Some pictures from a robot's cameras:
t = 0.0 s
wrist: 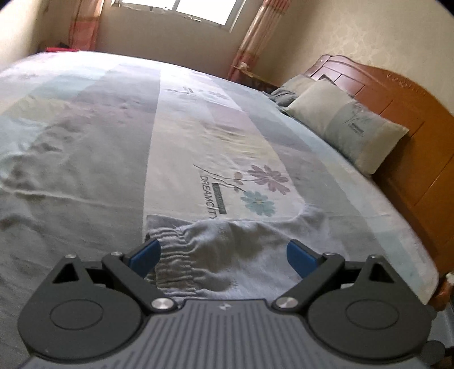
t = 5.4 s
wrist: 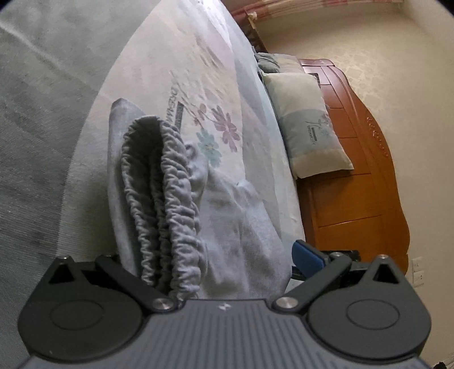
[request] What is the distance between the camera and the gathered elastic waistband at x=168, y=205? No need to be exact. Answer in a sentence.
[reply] As far as I can tell, the gathered elastic waistband at x=168, y=205 is 11 cm from the camera.
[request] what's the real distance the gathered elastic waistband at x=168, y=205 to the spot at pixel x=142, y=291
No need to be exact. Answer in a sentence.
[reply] The actual distance between the gathered elastic waistband at x=168, y=205 and the spot at pixel x=142, y=291 is close to 5 cm.
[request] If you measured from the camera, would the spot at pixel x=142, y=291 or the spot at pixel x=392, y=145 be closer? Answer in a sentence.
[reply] Of the spot at pixel x=392, y=145 and the spot at pixel x=142, y=291, the one nearer the lens is the spot at pixel x=142, y=291.
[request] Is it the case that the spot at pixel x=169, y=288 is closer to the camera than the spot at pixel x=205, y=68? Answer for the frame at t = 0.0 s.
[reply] Yes
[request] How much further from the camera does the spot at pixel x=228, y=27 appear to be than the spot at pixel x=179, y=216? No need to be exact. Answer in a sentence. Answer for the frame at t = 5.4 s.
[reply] The depth of the spot at pixel x=228, y=27 exceeds that of the spot at pixel x=179, y=216 by 64 cm.
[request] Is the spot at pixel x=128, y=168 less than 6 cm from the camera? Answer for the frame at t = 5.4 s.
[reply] No
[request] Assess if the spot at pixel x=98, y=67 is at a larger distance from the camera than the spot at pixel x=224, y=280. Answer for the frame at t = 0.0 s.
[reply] Yes
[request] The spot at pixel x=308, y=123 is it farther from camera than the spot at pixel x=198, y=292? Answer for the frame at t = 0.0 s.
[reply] Yes
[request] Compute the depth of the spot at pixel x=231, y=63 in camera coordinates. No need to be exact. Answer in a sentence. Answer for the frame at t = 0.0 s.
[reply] The range from the camera to the spot at pixel x=231, y=63 is 206 cm.
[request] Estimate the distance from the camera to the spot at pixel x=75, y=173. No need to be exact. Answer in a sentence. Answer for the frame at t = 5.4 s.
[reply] The camera sees the spot at pixel x=75, y=173 at a depth of 13 cm.
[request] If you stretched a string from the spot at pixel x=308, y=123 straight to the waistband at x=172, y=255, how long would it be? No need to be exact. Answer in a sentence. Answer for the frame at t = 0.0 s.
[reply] The distance of the spot at pixel x=308, y=123 from the waistband at x=172, y=255 is about 109 cm.
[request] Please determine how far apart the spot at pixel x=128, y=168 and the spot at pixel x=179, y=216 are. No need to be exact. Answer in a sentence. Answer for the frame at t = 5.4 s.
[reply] distance from the spot at pixel x=128, y=168 to the spot at pixel x=179, y=216 is roughly 4 cm
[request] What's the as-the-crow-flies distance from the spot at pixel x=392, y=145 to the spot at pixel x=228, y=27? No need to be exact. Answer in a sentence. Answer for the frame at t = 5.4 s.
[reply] The distance separating the spot at pixel x=392, y=145 and the spot at pixel x=228, y=27 is roughly 123 cm.
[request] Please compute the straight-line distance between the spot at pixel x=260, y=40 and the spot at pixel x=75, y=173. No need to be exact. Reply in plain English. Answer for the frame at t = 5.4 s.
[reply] Straight-line distance, the spot at pixel x=260, y=40 to the spot at pixel x=75, y=173: 184 cm.
